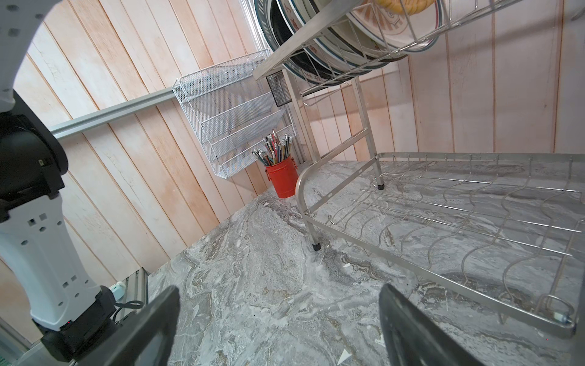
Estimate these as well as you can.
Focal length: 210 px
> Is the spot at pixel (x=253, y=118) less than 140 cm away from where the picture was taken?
yes
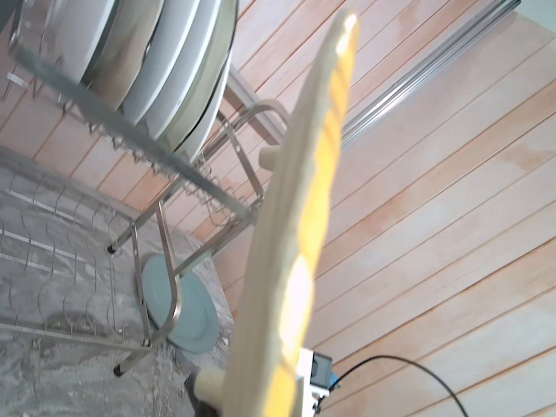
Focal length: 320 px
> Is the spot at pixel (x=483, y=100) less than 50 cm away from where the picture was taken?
no
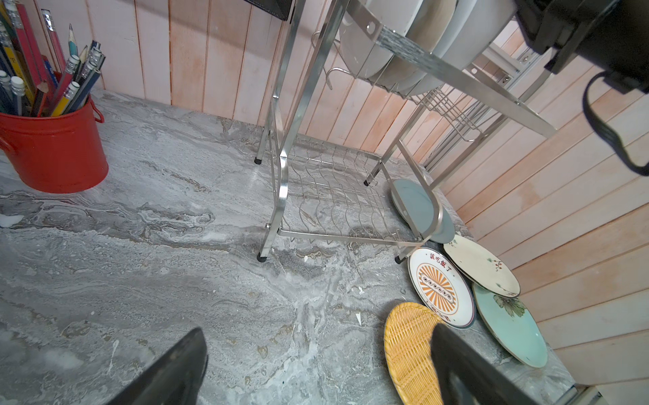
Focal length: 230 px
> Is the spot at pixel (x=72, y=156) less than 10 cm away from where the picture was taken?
no
